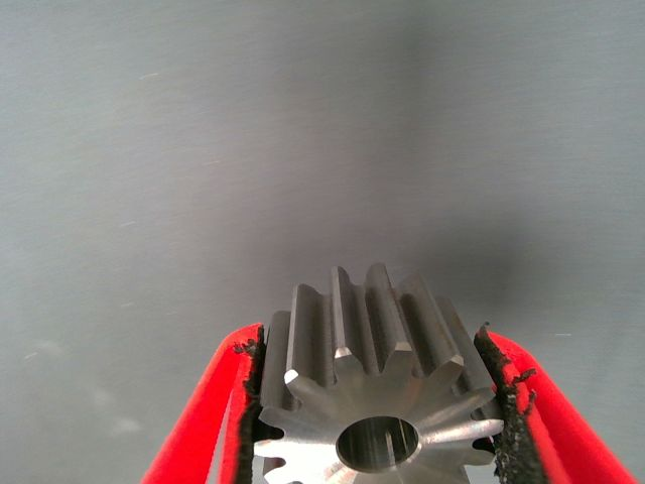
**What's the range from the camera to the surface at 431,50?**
Approx. 0.112 metres

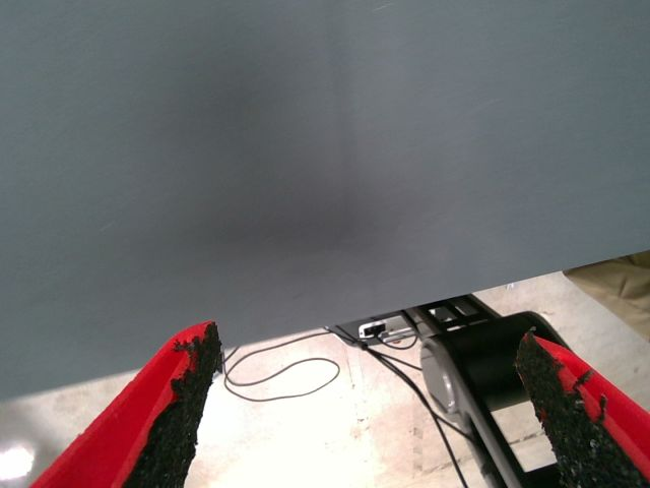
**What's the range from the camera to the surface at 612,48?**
Approx. 0.191 metres

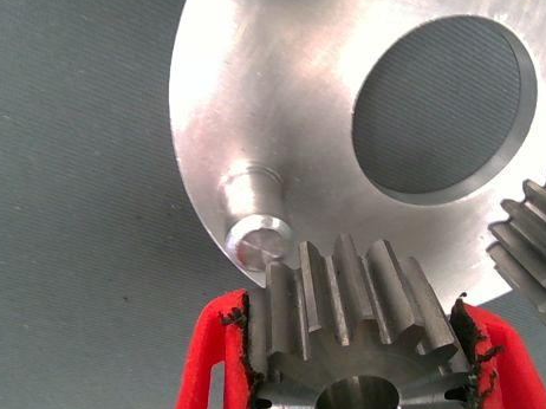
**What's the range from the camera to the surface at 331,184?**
Approx. 0.124 metres

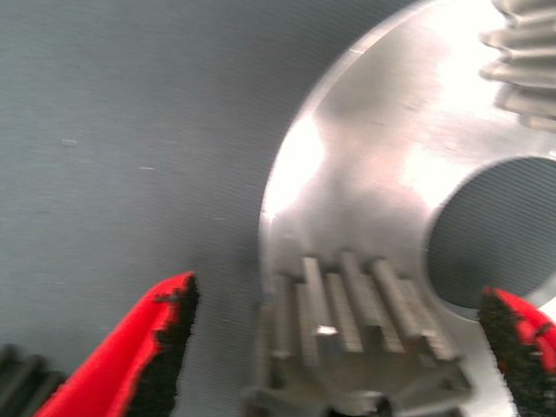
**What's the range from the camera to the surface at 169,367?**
Approx. 0.078 metres

